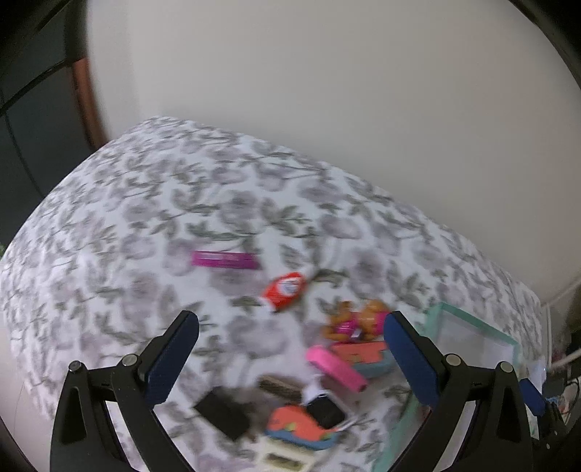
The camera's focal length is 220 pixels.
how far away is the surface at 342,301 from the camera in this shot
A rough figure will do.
255 millimeters
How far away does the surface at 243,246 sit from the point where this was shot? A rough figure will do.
295 millimeters
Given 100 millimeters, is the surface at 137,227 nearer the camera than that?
no
